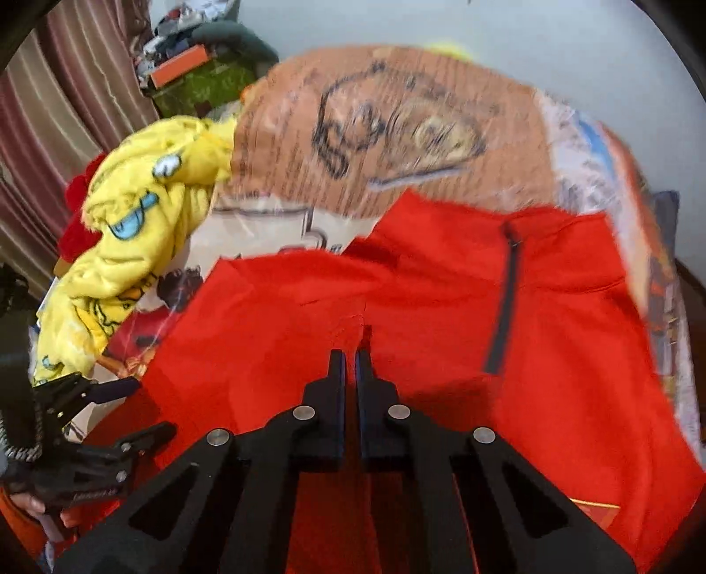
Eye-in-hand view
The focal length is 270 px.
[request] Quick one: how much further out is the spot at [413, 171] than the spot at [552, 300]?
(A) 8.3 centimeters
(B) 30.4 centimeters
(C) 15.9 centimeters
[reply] (C)
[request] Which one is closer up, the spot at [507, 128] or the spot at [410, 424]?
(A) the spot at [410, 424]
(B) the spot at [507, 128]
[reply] (A)
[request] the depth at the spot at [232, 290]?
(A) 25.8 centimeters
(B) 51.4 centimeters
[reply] (A)
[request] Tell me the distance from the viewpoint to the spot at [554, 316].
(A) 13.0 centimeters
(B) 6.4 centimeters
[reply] (A)
